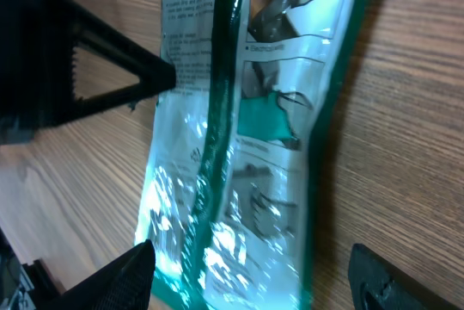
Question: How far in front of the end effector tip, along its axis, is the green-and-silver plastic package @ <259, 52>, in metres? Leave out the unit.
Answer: 0.076

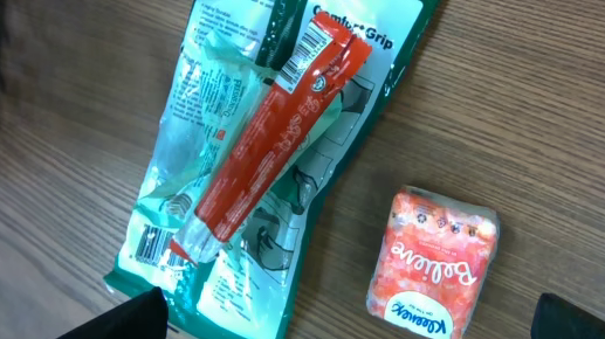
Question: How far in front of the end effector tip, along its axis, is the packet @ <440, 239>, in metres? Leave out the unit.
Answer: 0.087

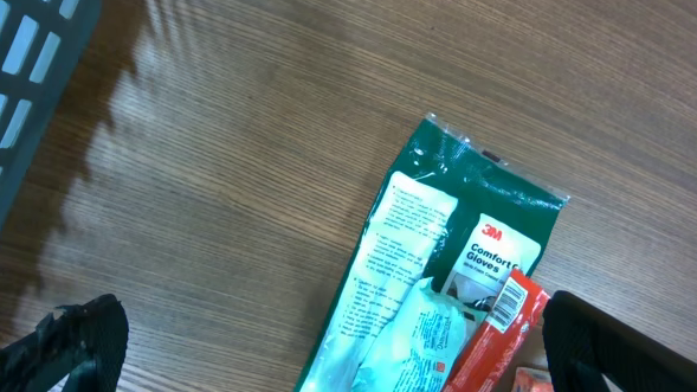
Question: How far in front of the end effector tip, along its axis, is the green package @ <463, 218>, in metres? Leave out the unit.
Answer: 0.162

